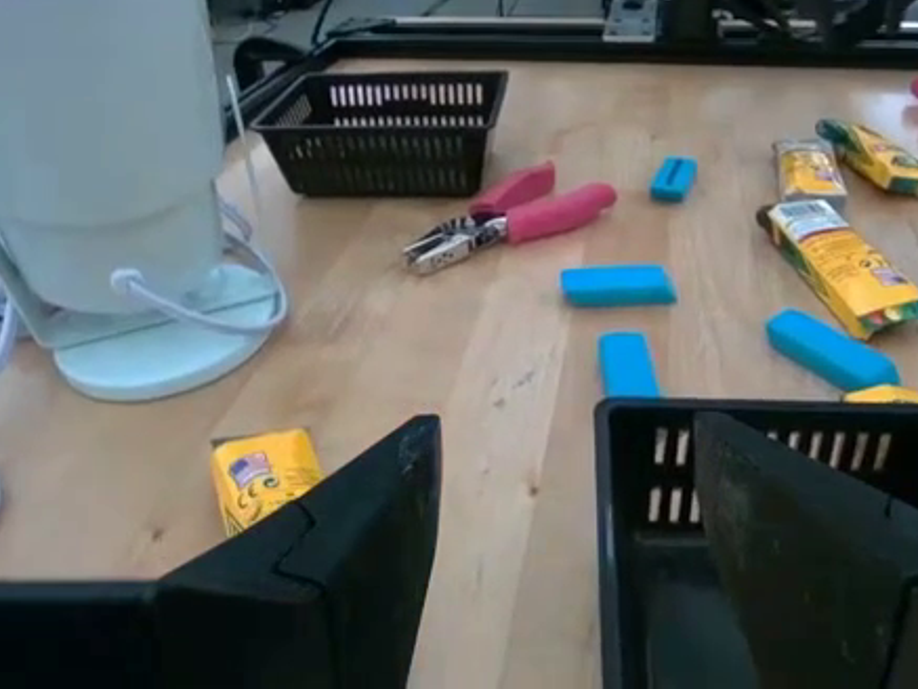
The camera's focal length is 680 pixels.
### Suppose someone pokes the yellow crayon pack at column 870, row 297 so it slides right in the picture; does it go away from the centre or toward the centre of the frame?
away from the centre

### Camera's-eye view: which sideways move, left or right, would carry the gripper clear of the yellow crayon pack?
left

